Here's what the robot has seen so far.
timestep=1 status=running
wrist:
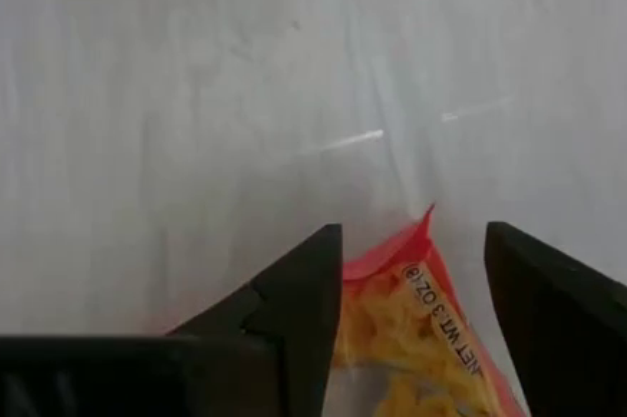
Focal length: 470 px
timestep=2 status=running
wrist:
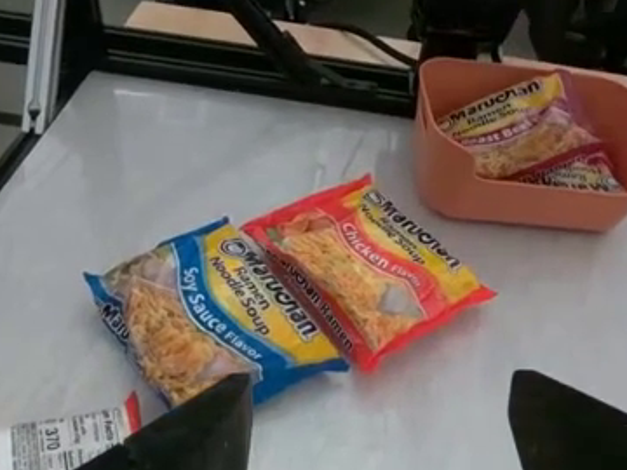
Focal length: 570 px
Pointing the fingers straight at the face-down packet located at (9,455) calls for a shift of 0.156 metres left and 0.104 metres down.
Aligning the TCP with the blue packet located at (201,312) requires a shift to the left.
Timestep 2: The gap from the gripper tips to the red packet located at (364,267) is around 0.272 metres.
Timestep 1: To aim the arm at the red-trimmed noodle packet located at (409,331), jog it 0.001 metres left and 0.018 metres down.
